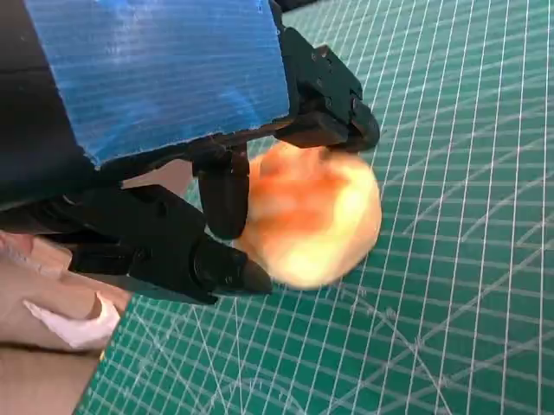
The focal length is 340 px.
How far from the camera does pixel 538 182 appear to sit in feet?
0.464

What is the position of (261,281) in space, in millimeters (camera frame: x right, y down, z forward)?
(-6, 29, 136)

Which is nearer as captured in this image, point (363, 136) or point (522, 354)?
point (522, 354)

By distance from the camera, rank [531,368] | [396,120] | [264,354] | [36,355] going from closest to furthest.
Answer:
[531,368], [264,354], [396,120], [36,355]

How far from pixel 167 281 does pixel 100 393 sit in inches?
6.43

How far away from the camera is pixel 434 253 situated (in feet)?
0.486

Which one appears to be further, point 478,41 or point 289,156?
point 478,41

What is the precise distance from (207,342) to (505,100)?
0.199 metres

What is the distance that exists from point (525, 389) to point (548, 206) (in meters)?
0.071

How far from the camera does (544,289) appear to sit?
0.122 m

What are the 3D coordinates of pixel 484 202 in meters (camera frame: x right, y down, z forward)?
(0.092, -0.003, 0.149)

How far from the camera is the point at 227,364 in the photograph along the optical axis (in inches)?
6.73

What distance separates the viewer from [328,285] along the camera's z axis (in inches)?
6.51

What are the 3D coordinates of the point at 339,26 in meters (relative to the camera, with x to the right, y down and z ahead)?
(0.053, -0.151, 0.278)

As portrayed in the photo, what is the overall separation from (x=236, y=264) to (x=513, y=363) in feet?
0.336

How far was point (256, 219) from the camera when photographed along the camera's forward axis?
145mm

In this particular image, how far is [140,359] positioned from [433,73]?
0.245m

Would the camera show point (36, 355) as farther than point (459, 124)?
Yes

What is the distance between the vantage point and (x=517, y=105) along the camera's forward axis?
0.164 metres

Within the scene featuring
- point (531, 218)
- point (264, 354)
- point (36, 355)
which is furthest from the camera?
point (36, 355)

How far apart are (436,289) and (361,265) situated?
3.5 cm

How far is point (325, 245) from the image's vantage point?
14.0 cm

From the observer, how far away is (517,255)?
0.132m
